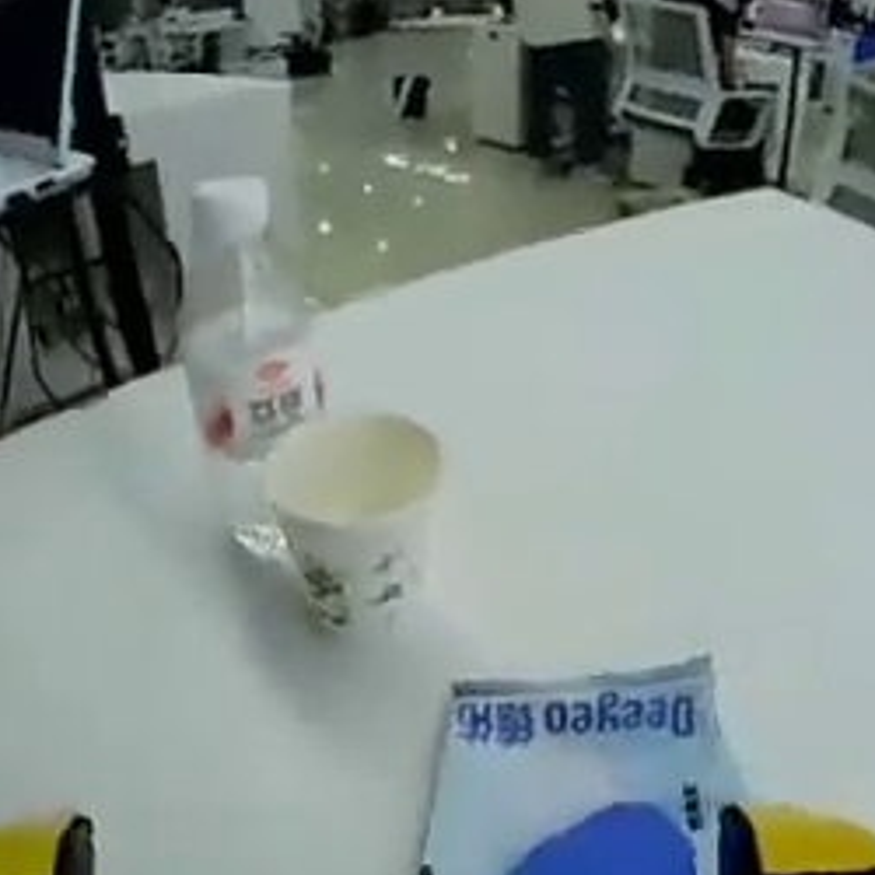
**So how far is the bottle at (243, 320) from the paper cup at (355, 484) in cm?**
7.9cm.

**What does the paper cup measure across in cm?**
5.4cm.

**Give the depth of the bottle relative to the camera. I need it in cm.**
28.3cm.

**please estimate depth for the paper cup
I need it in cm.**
28.7cm.

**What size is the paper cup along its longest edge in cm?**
8.3cm.

